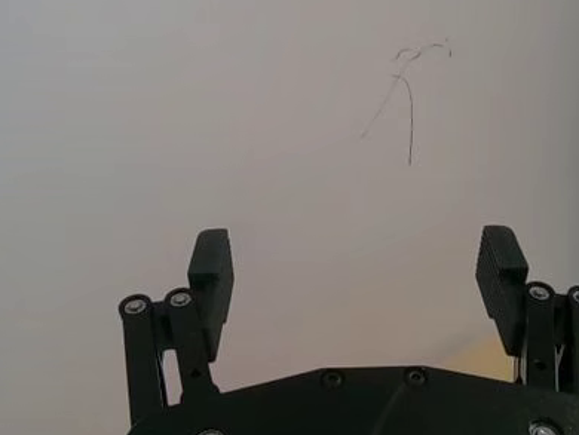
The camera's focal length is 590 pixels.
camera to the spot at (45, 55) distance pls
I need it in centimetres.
Its depth is about 47.7 centimetres.
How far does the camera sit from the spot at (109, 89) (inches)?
19.9 inches, roughly.
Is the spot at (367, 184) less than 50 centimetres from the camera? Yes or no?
No.
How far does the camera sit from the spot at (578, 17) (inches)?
I'd estimate 33.9 inches.
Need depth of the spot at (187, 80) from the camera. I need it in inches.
I'd estimate 21.3 inches.
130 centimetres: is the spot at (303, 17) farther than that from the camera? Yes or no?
No.
